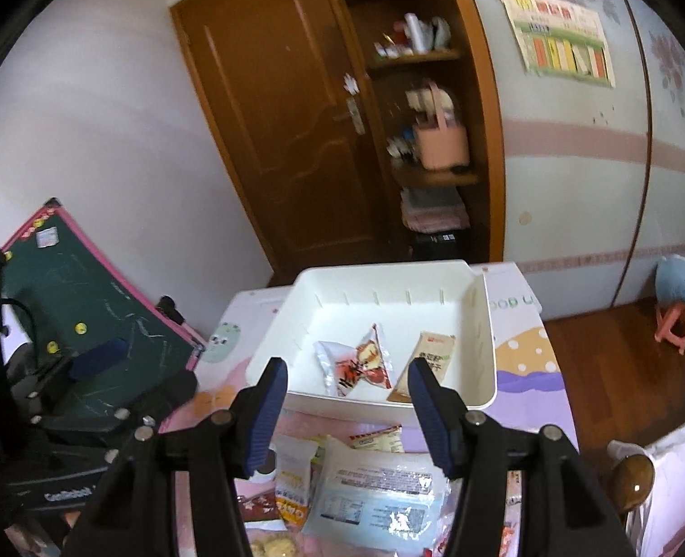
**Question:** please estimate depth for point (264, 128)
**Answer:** About 130.2 centimeters

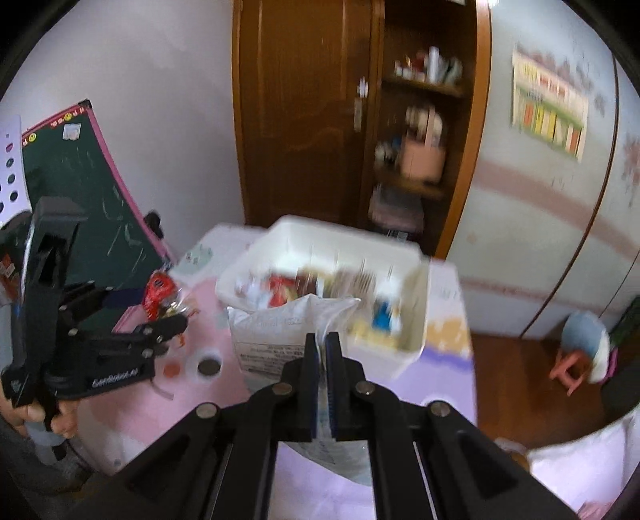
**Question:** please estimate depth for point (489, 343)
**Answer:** About 113.0 centimeters

